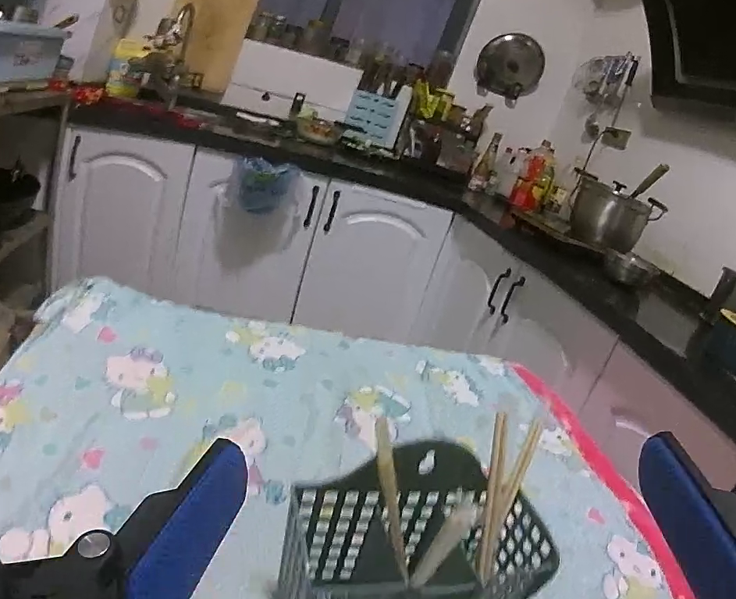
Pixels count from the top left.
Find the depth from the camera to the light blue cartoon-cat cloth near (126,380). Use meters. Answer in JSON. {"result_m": 0.49}
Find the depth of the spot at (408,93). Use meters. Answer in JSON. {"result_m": 1.82}
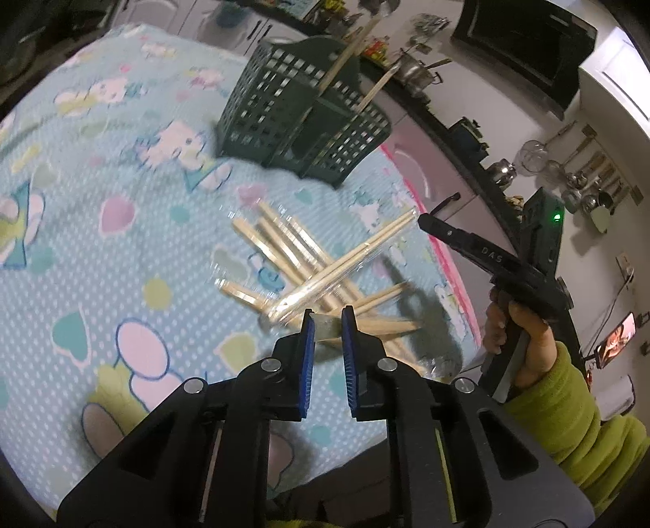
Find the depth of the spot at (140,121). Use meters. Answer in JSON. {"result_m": 0.17}
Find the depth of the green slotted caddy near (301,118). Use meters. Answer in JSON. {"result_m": 0.22}
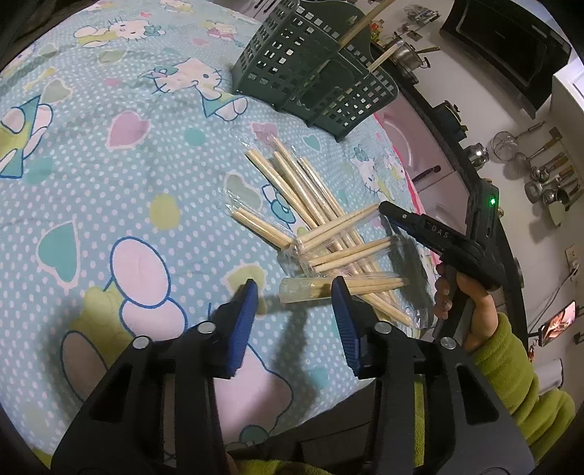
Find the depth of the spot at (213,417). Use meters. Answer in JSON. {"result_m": 0.04}
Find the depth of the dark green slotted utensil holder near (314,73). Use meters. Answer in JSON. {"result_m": 0.19}
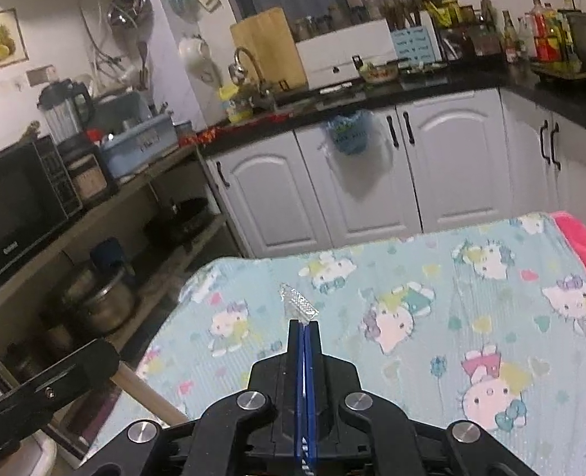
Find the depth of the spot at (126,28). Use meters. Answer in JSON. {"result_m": 1.38}
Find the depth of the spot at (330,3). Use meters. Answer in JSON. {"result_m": 1.55}
